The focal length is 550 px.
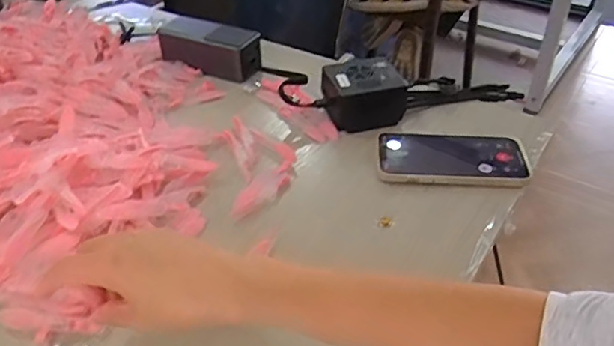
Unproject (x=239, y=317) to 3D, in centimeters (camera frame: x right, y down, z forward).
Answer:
(-3.9, 8.4, 32.2)

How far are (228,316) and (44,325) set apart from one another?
0.553 feet

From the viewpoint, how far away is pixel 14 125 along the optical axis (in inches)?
22.57

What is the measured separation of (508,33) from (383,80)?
6.770 ft

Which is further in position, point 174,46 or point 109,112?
point 174,46

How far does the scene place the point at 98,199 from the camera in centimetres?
47.0

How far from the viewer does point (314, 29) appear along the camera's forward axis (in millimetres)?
2057

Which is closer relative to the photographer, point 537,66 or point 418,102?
point 418,102

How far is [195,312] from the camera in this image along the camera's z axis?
1.048 feet

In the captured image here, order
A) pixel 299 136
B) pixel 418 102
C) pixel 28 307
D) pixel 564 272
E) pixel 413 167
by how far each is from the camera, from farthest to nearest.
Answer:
pixel 564 272 → pixel 418 102 → pixel 299 136 → pixel 413 167 → pixel 28 307

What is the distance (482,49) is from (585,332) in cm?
222.3

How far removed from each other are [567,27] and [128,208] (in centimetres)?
260.9

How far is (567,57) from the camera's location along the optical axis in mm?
2360

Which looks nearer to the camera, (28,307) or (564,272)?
(28,307)

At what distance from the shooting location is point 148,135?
58.4 cm

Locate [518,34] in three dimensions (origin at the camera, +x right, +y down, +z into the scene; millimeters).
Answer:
(918, -599, 2398)

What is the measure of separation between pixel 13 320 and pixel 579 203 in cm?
154.3

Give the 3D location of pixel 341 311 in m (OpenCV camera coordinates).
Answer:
(0.021, 0.082, 0.329)

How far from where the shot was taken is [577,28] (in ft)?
8.441

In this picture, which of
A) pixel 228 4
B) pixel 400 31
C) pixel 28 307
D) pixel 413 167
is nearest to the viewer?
pixel 28 307

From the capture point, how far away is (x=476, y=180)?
52.4 centimetres

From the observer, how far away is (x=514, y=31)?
7.940 feet

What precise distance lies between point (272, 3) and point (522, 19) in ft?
3.823
